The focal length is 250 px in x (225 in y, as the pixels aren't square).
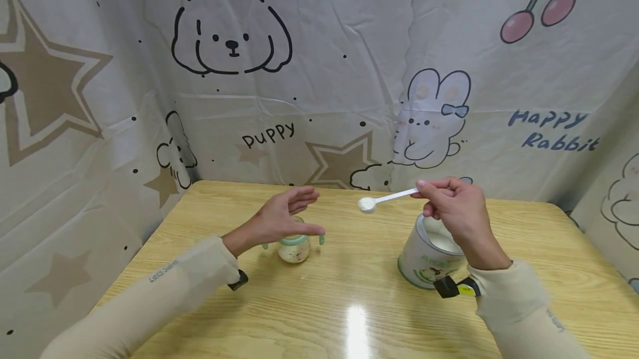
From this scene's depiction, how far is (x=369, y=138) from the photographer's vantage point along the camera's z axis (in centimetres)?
58.3

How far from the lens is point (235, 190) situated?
69.0cm

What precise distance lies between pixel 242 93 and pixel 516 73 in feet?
1.813

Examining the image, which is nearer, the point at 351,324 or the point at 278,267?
the point at 351,324

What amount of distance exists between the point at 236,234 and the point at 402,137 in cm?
44.0

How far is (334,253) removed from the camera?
53.1 centimetres

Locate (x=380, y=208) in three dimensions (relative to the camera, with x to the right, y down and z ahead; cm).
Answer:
(15.7, 8.2, 63.8)

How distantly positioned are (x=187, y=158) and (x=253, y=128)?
0.805 ft

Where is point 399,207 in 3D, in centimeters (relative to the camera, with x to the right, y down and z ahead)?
(20.6, 7.9, 63.8)

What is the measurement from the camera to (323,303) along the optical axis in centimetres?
44.9

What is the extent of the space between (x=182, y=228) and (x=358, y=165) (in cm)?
45.8

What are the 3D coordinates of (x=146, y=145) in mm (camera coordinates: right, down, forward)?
(-365, -81, 516)

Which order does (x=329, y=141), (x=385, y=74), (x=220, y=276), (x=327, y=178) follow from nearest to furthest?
(x=220, y=276)
(x=385, y=74)
(x=329, y=141)
(x=327, y=178)

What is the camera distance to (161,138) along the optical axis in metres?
0.582

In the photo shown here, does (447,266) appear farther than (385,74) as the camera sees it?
No

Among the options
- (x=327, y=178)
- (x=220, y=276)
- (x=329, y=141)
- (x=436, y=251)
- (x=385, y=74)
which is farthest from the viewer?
(x=327, y=178)

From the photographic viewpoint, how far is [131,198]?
0.502 metres

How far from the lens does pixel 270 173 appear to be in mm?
686

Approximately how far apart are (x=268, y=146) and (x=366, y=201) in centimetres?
34.7

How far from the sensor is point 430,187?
35.5 cm

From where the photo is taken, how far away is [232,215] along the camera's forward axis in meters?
0.615

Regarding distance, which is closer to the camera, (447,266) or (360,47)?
(447,266)

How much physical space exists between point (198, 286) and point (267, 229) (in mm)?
113
